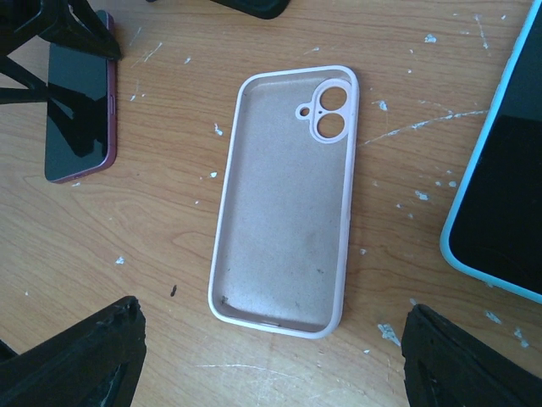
To point right at the phone at pixel (81, 110), I need to shift 16 cm to the left and 1 cm up.
Only counting the approach direction, the case at pixel (279, 264) is forward of the fingertip plane by 8 cm.
